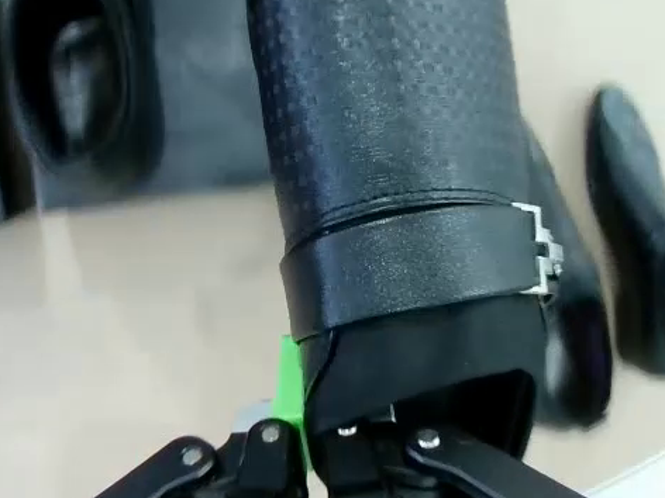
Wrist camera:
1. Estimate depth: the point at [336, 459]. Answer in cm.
10.0 centimeters.
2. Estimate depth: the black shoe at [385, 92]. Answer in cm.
10.5 centimeters.
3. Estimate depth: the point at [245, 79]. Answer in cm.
32.1 centimeters.
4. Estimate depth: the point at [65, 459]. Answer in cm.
37.0 centimeters.
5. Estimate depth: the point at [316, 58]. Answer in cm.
10.9 centimeters.
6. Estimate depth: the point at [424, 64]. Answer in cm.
10.5 centimeters.
